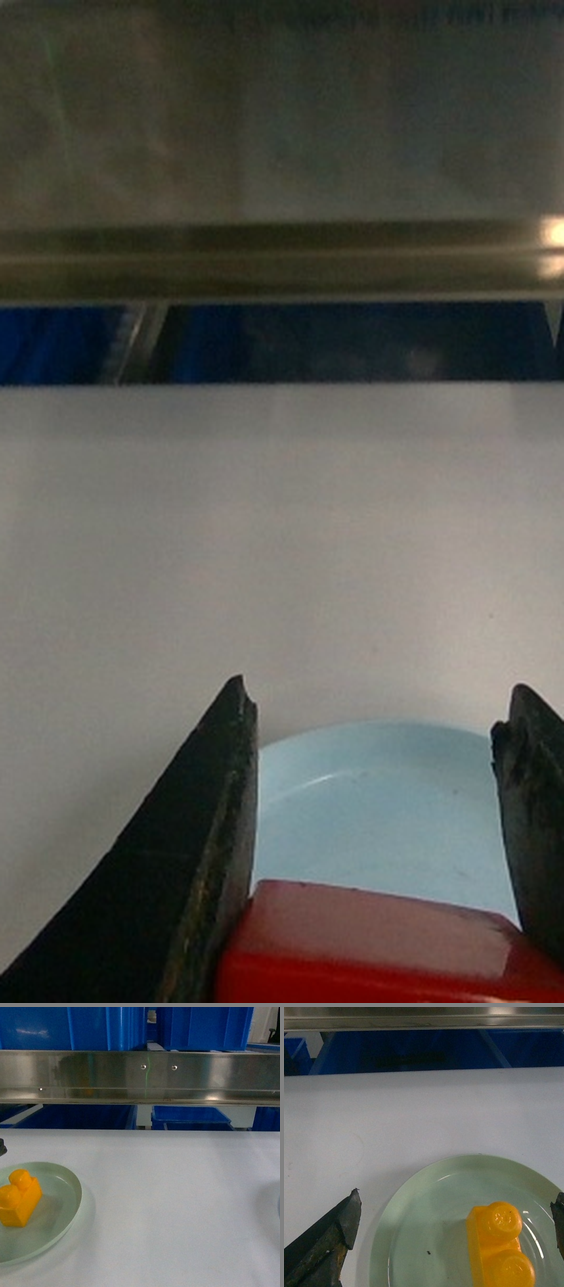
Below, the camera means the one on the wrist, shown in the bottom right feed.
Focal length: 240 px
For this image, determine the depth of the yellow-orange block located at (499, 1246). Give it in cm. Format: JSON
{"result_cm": 15.0}
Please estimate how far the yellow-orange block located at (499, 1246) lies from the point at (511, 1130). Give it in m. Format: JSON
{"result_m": 0.157}
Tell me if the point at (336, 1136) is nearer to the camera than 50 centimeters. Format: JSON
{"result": true}
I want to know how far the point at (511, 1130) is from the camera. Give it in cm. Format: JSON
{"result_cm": 27.2}
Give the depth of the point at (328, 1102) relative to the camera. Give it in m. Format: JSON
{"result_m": 0.292}
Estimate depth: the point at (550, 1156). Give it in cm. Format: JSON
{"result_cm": 25.3}
